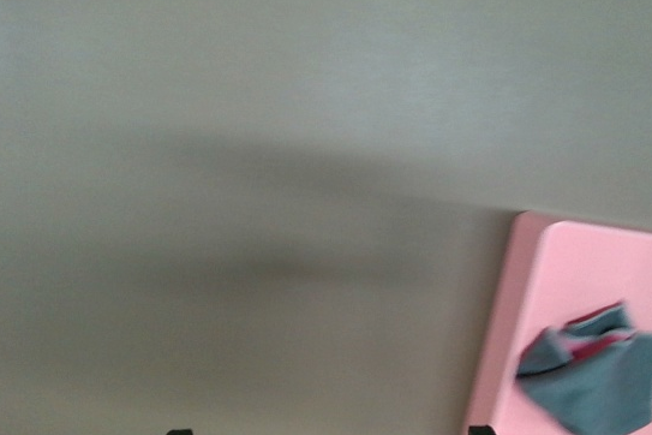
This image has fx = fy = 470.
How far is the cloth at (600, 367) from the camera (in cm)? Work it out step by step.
Actual span ≈ 12.9 cm
Endpoints: (562, 426), (630, 323)
Apparent span = √((630 - 562)² + (426 - 323)²) = 123 px
Depth = focal length × actual span / apparent span = 470 × 12.9 / 123 = 49.3 cm
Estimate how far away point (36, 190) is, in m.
0.453
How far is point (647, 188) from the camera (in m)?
0.443
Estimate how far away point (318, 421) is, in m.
0.524
